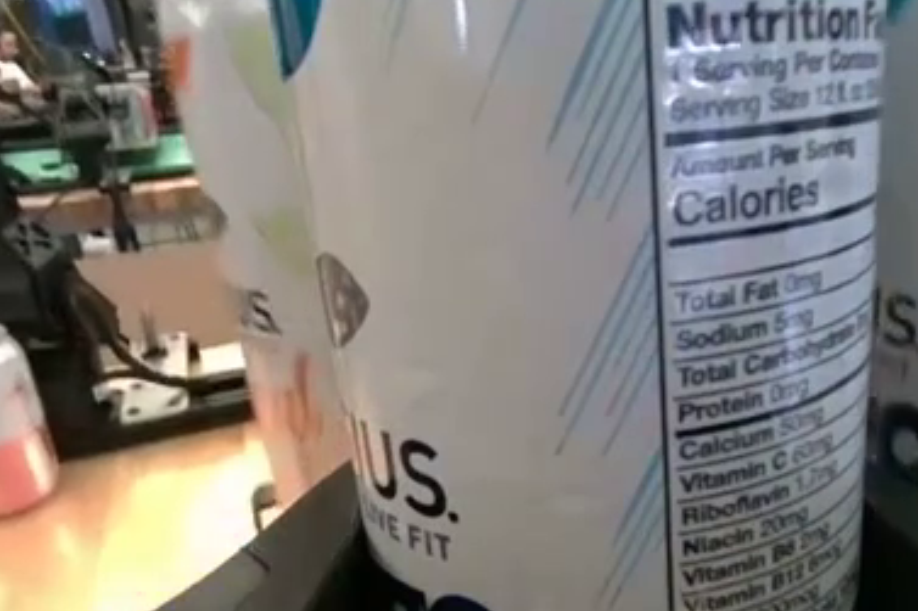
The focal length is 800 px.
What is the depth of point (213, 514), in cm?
53.9
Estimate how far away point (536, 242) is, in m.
0.064
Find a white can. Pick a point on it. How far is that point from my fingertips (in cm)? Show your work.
Where the fingertips would meet: pixel (603, 502), depth: about 10.9 cm
White can: pixel (588, 96), depth: about 6.0 cm
Ahead = object depth - fingertip depth = 6.0 - 10.9 = -4.9 cm
Right of the fingertips: about -0.6 cm
Down from the fingertips: about -3.9 cm
Total distance = sqrt(ahead^2 + right^2 + down^2) = sqrt((-4.9)^2 + (-0.6)^2 + (-3.9)^2) = 6.3 cm
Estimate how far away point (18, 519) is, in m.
0.549
